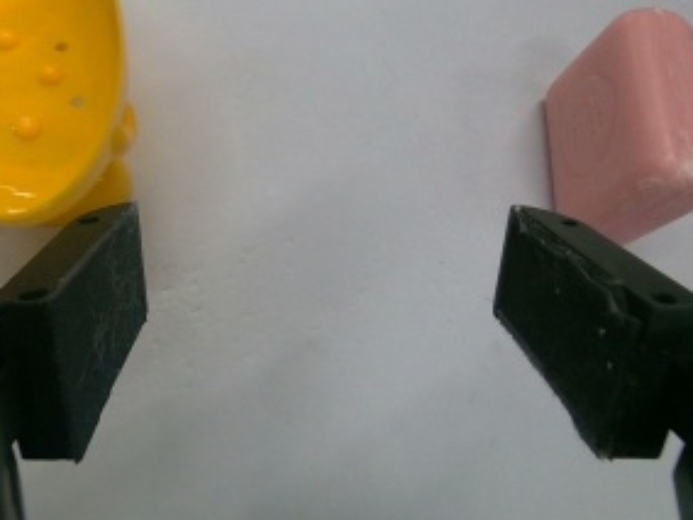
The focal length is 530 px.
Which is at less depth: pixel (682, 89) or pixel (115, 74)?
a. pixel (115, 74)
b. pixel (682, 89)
a. pixel (115, 74)
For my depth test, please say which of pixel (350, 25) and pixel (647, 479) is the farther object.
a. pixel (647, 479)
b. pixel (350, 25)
b. pixel (350, 25)
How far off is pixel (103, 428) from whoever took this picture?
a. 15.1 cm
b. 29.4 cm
a. 15.1 cm
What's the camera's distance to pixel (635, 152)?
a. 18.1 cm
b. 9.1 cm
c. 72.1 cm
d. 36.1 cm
a. 18.1 cm
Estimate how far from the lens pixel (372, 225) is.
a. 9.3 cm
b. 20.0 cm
b. 20.0 cm
